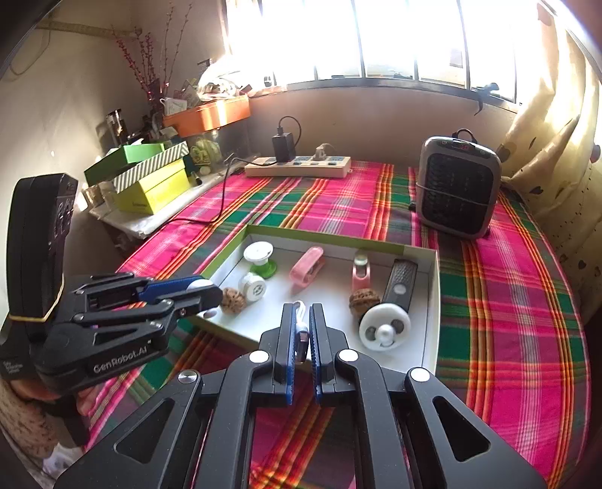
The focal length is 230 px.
<question>Point to a white round gadget, then give the depth in centimetres.</question>
<answer>(385, 326), 17.4cm</answer>
